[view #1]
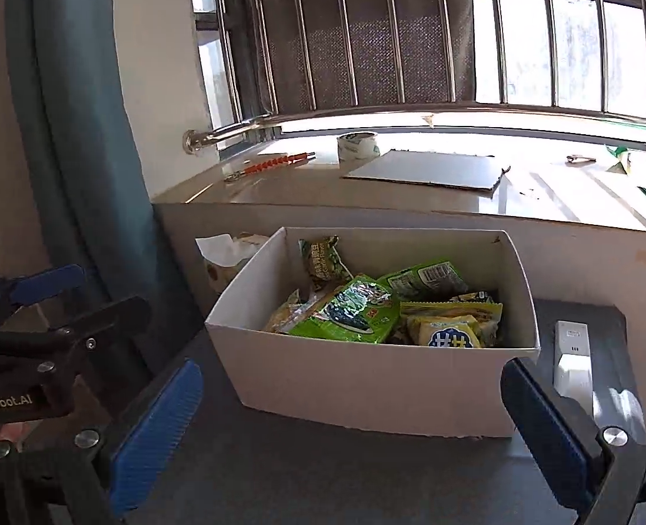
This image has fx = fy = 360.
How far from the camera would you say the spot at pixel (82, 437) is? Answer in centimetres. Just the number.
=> 6.6
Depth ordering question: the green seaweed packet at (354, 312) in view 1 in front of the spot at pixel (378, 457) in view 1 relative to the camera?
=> No
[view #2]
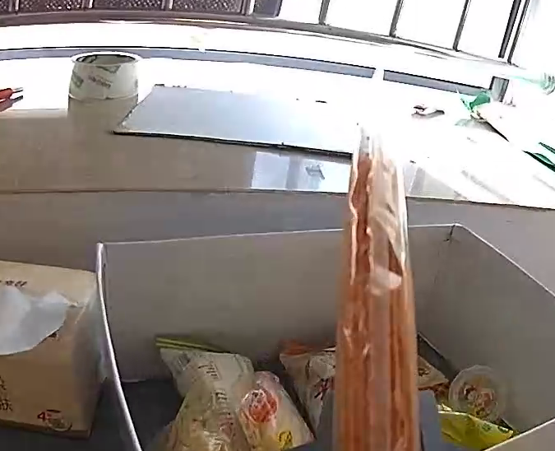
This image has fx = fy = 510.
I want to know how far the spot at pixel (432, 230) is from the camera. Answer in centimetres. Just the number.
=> 39.6
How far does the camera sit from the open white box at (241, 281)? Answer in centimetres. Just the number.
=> 35.0
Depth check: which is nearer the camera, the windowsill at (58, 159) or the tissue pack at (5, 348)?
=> tissue pack
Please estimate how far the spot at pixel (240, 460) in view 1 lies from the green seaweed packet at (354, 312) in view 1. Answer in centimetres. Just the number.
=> 18.8
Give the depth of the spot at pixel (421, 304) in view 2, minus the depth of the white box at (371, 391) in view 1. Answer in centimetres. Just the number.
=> 14.2
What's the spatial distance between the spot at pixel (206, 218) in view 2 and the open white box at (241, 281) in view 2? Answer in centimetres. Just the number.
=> 7.8
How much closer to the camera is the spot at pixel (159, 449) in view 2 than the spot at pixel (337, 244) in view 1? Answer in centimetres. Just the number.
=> 19.6
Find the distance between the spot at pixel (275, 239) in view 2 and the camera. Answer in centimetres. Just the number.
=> 34.4
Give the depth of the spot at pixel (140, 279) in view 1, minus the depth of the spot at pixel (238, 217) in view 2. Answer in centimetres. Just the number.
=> 27.3
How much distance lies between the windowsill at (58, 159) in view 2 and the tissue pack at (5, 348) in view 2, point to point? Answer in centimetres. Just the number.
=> 21.6
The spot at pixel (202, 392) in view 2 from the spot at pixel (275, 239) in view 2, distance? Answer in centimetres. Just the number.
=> 11.4
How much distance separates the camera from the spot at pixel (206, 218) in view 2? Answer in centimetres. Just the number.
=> 40.6
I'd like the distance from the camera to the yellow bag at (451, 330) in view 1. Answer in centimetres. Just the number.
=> 29.1
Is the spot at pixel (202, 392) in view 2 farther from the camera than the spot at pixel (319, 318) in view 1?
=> No
